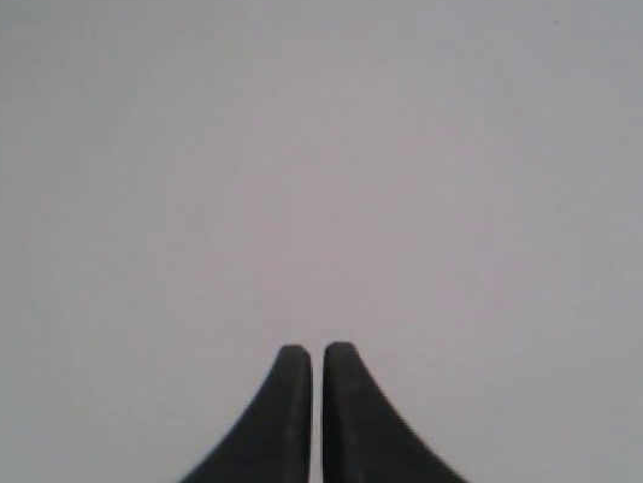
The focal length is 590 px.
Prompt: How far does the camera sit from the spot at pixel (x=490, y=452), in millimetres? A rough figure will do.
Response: ~625mm.

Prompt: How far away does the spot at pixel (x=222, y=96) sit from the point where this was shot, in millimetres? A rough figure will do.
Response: ~554mm.

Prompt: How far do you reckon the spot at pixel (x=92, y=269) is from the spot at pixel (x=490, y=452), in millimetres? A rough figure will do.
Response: ~442mm.

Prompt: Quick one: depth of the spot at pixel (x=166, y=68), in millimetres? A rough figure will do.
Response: ~549mm.

